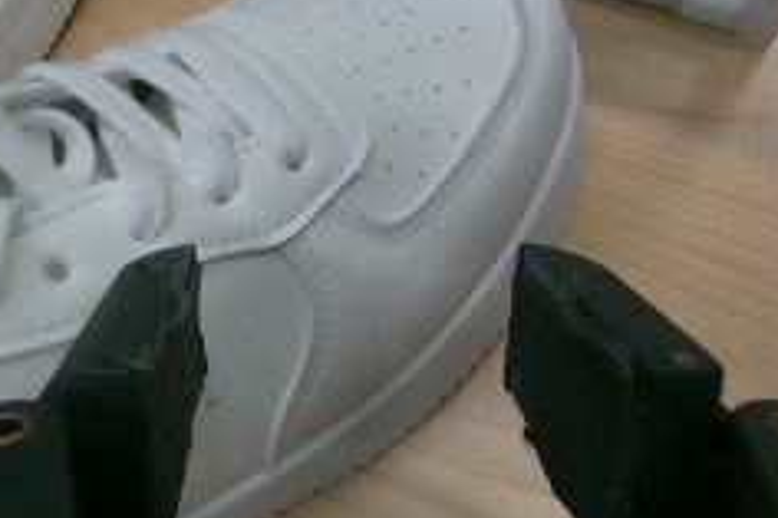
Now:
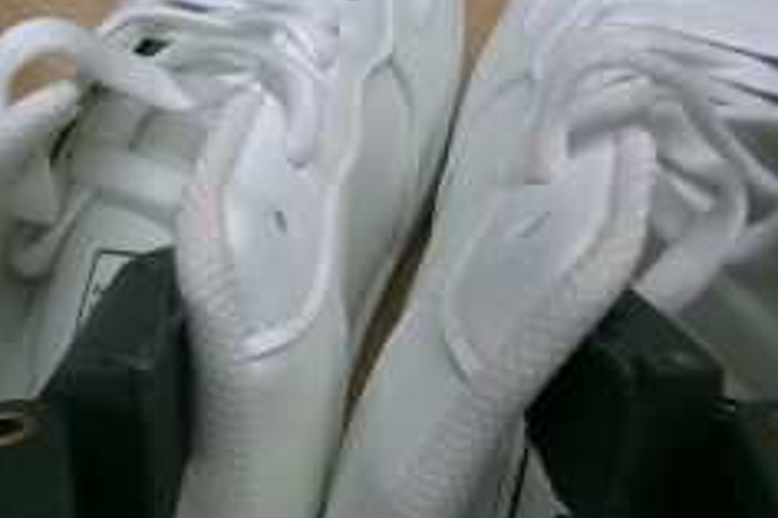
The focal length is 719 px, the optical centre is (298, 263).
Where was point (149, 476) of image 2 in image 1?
on the gripper
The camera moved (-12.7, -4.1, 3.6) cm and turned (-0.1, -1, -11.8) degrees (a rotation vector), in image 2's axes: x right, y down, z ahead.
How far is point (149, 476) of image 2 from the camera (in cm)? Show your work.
In image 1: it moves with the camera, so can't triangulate
Depth ≈ 6.9 cm
